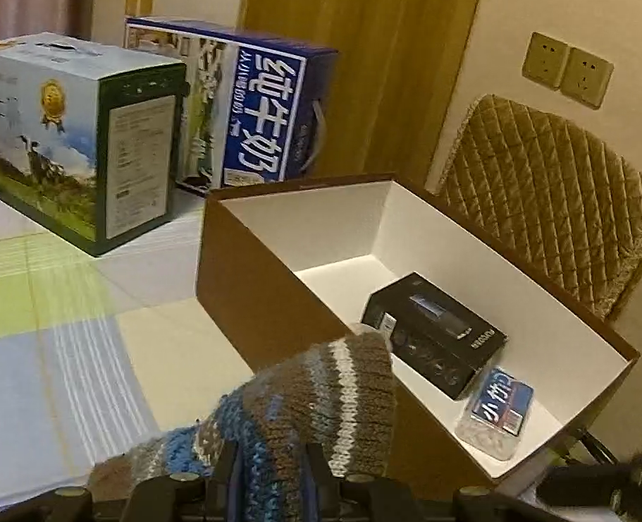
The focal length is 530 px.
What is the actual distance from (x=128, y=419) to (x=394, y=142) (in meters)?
0.775

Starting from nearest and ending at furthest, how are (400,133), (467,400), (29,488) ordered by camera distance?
1. (29,488)
2. (467,400)
3. (400,133)

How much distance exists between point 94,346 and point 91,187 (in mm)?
166

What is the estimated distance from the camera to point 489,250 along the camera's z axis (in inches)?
20.36

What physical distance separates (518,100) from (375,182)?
1.632 feet

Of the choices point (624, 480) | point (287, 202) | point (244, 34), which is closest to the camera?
point (624, 480)

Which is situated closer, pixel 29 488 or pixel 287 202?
pixel 29 488

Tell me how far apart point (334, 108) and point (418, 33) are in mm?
223

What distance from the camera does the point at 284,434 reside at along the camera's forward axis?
13.7 centimetres

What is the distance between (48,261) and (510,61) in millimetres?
846

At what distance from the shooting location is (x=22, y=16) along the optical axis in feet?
3.703

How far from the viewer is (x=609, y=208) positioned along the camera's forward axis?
0.745 metres

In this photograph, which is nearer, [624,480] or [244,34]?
[624,480]

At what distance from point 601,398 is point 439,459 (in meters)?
0.163

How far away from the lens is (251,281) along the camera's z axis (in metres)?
0.420

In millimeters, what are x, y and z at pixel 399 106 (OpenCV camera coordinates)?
(148, -289, 950)

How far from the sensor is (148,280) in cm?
52.1

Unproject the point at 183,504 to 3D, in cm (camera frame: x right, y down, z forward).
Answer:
(-2.6, 4.7, 9.2)

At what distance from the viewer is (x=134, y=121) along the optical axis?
19.62 inches

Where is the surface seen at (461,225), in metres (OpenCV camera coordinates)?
(0.148, -0.040, 0.542)

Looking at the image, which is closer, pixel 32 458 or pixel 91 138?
pixel 32 458

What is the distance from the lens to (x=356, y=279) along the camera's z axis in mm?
601

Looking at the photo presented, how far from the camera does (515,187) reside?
882 millimetres
